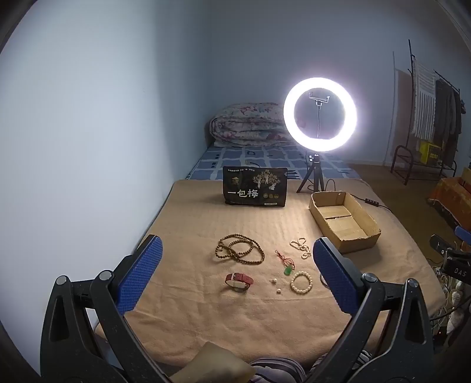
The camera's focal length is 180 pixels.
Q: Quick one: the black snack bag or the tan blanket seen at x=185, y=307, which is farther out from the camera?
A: The black snack bag
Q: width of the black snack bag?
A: 14.3 centimeters
